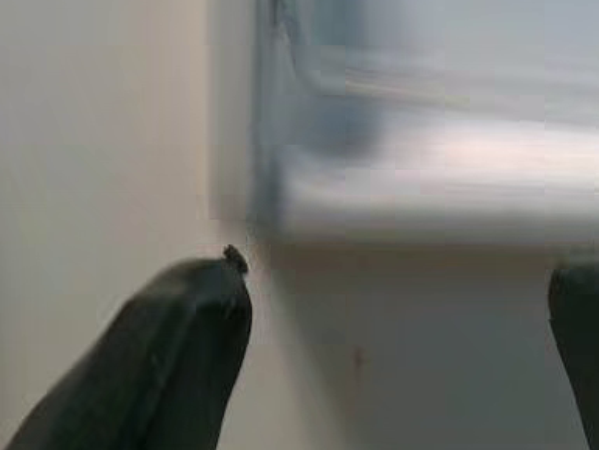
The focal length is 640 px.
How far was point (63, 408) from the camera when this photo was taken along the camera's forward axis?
6.3 centimetres

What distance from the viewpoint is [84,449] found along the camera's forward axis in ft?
0.194

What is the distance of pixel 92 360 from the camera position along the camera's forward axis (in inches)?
2.71

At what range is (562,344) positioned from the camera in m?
0.098

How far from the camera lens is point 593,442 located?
86 mm

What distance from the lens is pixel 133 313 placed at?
75 millimetres

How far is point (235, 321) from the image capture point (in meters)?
0.092

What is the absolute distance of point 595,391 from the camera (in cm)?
8.5
